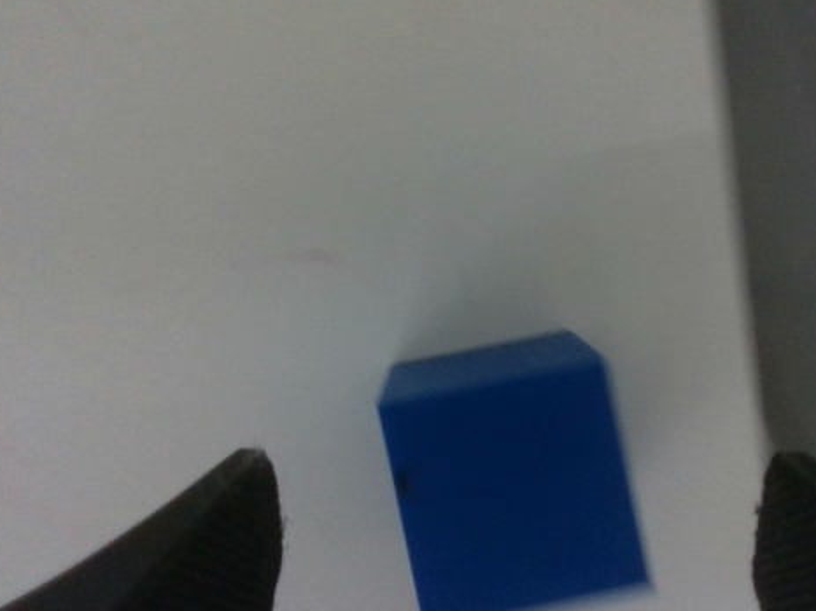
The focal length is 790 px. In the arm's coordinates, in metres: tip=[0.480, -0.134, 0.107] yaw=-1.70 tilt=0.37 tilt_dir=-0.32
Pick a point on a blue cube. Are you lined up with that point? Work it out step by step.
Blue cube: pixel (499, 426)
Where the gripper would land: (491, 459)
Error right in the image ≈ 0.001 m
Error up in the image ≈ 0.007 m
Image right, in the arm's axes = (cos(yaw), sin(yaw)) = (cos(-1.70), sin(-1.70)) = (-0.129, -0.992)
Image up, in the arm's axes = (-sin(yaw), cos(yaw)) = (0.992, -0.129)
Move = error right × image right + error up × image up = 0.001 × (-0.129, -0.992) + 0.007 × (0.992, -0.129) = (0.007, -0.002) m
Goal = tip + move = (0.480, -0.134) + (0.007, -0.002) = (0.487, -0.136) m
Distance to move = √(0.007² + (-0.002)²) = 0.007 m
Lined up (within 0.02 m)? 0.007 < 0.02, so yes
